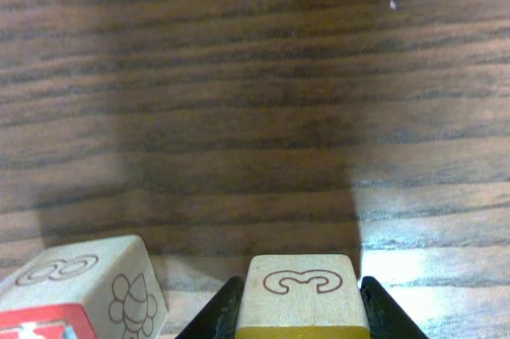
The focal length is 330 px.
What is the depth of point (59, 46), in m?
0.080
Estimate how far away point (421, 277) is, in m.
0.103
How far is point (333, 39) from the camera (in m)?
0.081
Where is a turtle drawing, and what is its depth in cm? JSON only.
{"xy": [133, 306], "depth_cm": 8.5}
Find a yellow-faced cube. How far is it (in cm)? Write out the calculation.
Position in the image: (301, 318)
Edge pixels: (240, 308), (364, 308)
Size in the image = 364 - 240 = 124 px
Physical size ≈ 2.8 cm
Distance = focal length × physical size / size in the image = 330 × 2.8 / 124 = 7.5 cm
